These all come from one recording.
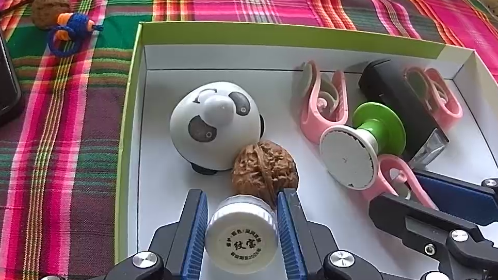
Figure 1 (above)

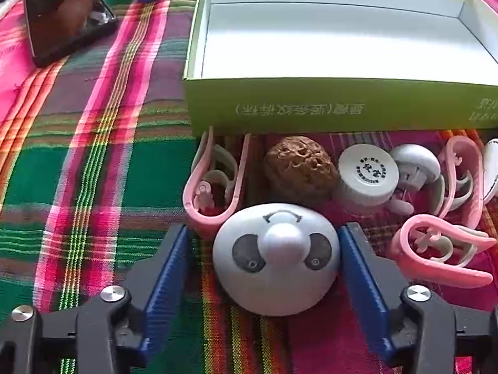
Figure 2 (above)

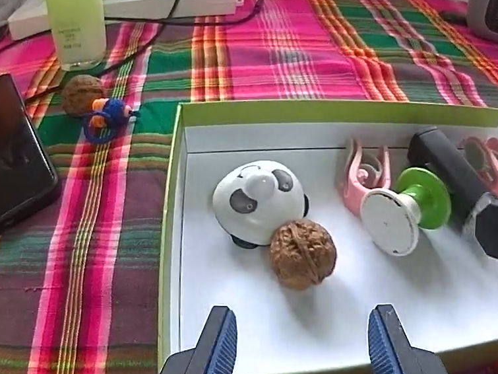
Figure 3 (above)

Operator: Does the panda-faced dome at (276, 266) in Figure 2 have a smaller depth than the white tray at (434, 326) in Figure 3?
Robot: Yes
